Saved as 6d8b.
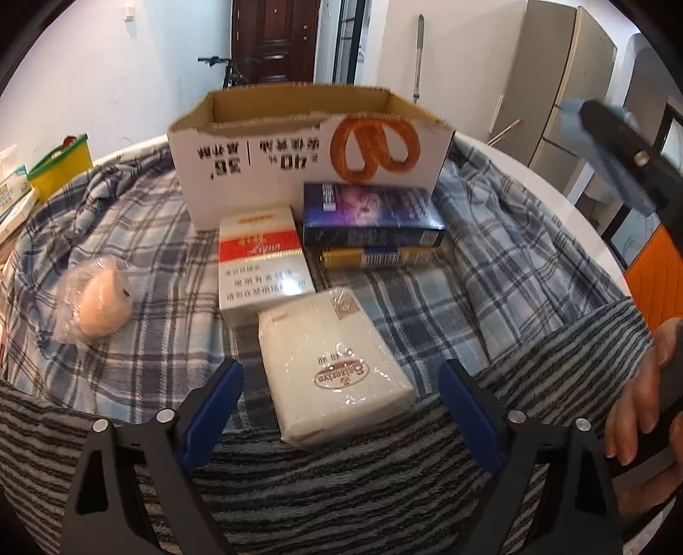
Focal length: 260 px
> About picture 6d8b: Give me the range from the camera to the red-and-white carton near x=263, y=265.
The picture puts the red-and-white carton near x=263, y=265 at a depth of 15.4 centimetres.
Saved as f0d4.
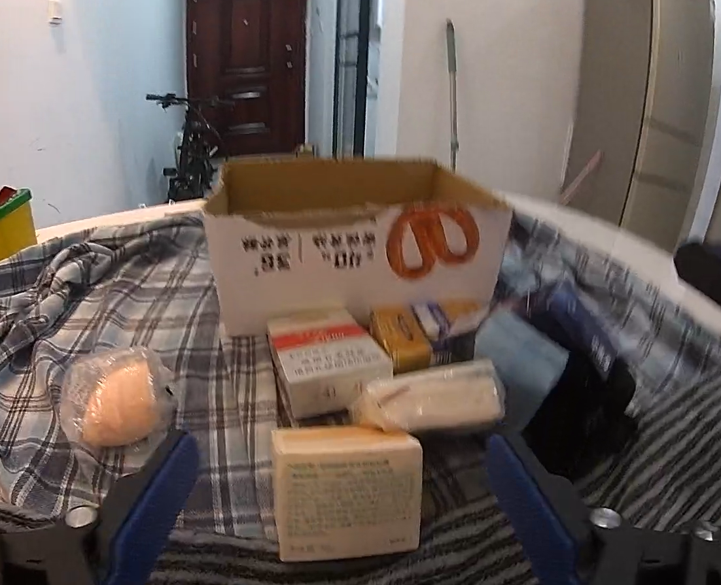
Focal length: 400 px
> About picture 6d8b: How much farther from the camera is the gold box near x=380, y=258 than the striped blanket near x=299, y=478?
The gold box near x=380, y=258 is more remote from the camera than the striped blanket near x=299, y=478 by 9.6 centimetres.
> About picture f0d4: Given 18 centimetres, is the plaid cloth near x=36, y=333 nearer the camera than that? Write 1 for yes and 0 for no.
0
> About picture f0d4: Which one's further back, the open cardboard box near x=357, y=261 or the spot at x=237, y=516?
Checking the open cardboard box near x=357, y=261 against the spot at x=237, y=516, the farther from the camera turns out to be the open cardboard box near x=357, y=261.
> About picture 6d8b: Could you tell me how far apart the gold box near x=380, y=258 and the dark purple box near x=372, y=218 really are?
The gold box near x=380, y=258 and the dark purple box near x=372, y=218 sit about 3.0 centimetres from each other.
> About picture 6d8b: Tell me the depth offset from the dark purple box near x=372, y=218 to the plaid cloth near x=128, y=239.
The additional distance from the camera to the plaid cloth near x=128, y=239, beyond the dark purple box near x=372, y=218, is 2.5 centimetres.
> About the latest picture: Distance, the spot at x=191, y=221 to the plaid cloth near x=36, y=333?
The distance of the spot at x=191, y=221 from the plaid cloth near x=36, y=333 is about 21.2 centimetres.
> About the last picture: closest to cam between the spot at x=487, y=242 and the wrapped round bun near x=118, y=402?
Of the spot at x=487, y=242 and the wrapped round bun near x=118, y=402, the shallower in depth is the wrapped round bun near x=118, y=402.
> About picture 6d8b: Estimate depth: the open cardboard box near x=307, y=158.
The camera is separated from the open cardboard box near x=307, y=158 by 16.7 centimetres.
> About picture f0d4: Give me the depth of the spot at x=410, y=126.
The distance between the lens and the spot at x=410, y=126 is 155.2 centimetres.
